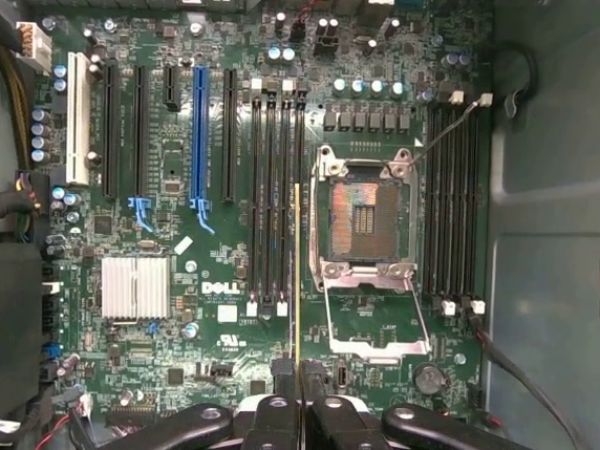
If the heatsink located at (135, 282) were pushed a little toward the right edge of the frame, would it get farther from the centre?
No
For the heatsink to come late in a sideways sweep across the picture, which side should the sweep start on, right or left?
Right
